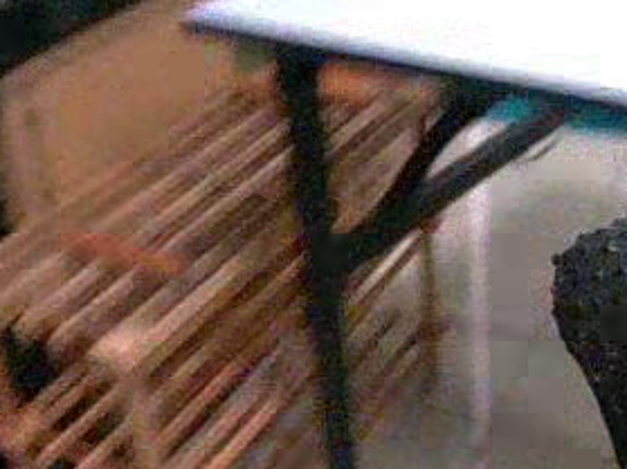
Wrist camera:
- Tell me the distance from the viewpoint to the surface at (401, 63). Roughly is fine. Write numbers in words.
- fifty-two centimetres
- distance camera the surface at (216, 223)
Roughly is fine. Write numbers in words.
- eighty-three centimetres
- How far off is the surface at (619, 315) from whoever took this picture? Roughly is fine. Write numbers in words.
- nine centimetres
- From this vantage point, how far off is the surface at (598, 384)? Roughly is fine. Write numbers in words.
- ten centimetres
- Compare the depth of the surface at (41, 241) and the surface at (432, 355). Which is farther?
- the surface at (432, 355)
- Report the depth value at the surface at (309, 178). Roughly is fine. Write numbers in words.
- sixty-eight centimetres
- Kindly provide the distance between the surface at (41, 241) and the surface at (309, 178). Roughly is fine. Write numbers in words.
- twenty-nine centimetres
